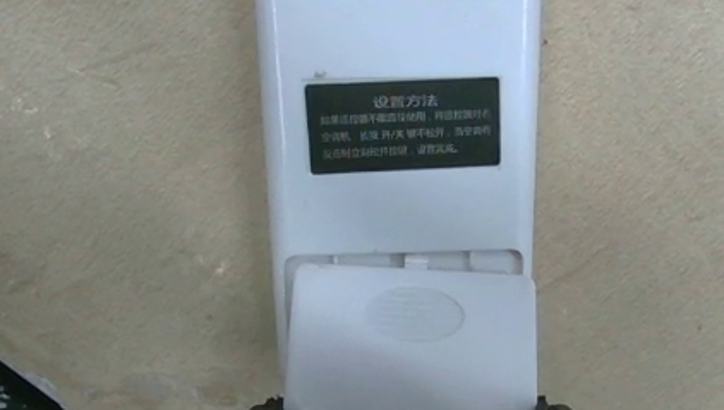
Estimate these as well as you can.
The estimated depth of the point at 273,251 from the camera is 15.2 cm.
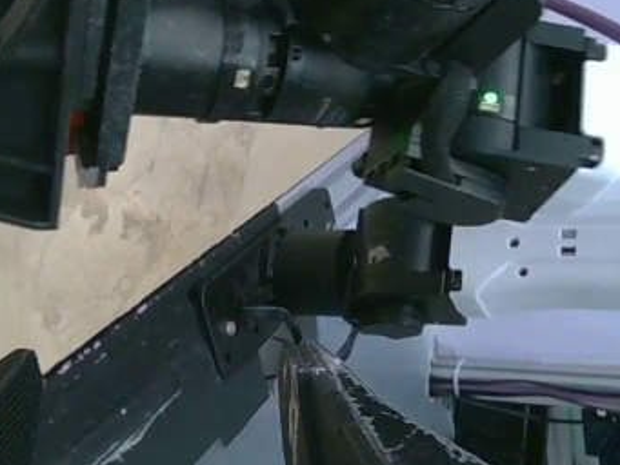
The estimated depth of the point at 553,108 from the camera is 30.4 cm.
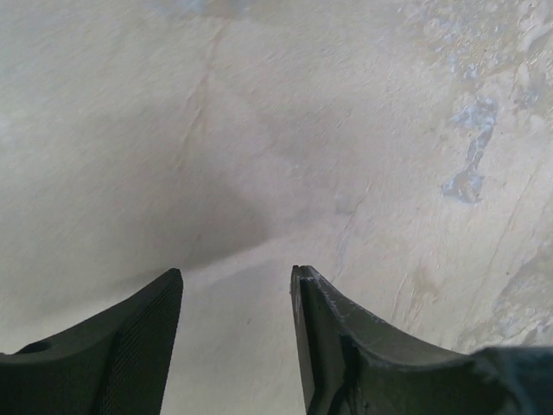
The estimated depth of the point at 350,35 from the camera is 15.4 cm.
